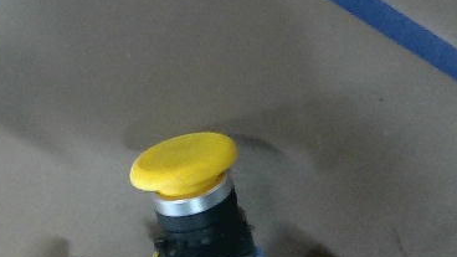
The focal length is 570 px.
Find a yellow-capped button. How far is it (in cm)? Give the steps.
Position in the image: (184, 166)
Endpoints: (130, 180), (237, 153)
Span in pixels = sqrt((237 - 130)^2 + (180 - 153)^2) = 110 px
Real span ≈ 3.8 cm
Depth = focal length * real span / span in pixels = 570 * 3.8 / 110 = 19.7 cm
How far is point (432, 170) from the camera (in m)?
0.22
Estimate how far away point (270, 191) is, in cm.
22.4
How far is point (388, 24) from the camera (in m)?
0.21
